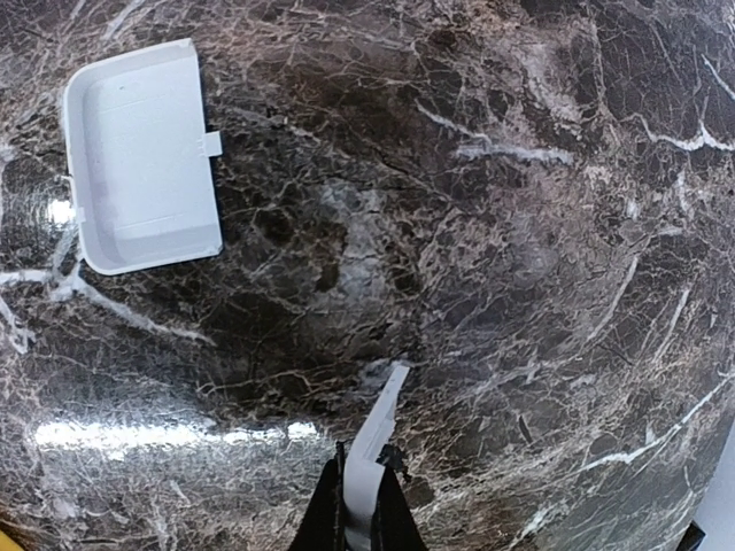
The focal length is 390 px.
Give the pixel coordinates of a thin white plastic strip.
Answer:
(379, 436)

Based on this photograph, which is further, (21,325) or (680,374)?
(680,374)

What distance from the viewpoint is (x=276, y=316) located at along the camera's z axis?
0.107 metres

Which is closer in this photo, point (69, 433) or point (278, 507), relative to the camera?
point (69, 433)

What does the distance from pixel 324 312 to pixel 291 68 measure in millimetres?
69

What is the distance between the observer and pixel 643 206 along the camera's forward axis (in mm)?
131

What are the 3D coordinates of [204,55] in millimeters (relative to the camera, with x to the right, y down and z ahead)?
(-41, -60, 90)

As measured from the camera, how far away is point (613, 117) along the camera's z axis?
12.1cm

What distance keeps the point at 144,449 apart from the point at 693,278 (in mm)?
248

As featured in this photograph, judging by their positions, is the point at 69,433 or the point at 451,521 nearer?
the point at 69,433

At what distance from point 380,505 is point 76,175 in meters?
0.105

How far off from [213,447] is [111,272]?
0.203 feet

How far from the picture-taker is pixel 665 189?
134 mm

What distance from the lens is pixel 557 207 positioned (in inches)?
4.76

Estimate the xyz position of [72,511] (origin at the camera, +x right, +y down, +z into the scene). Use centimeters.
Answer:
(-10.6, 8.8, 10.2)

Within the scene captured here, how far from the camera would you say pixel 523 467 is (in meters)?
0.140

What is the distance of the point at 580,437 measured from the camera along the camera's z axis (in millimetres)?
145

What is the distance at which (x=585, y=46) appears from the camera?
0.372 ft
